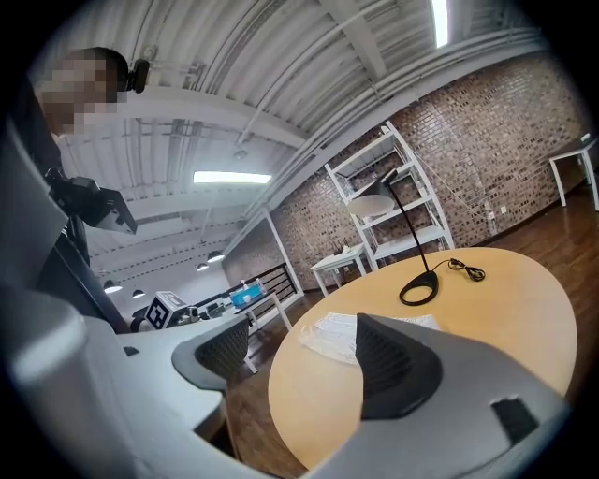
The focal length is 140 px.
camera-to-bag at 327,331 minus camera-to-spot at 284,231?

-3.05m

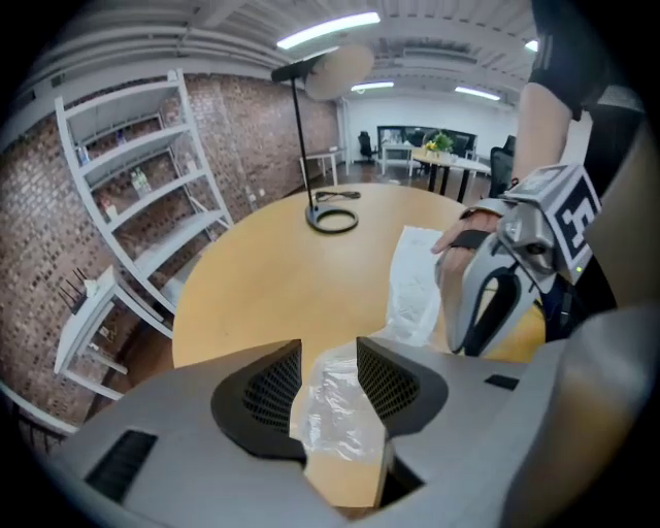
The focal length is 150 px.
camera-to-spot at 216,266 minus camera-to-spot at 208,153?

-1.05m

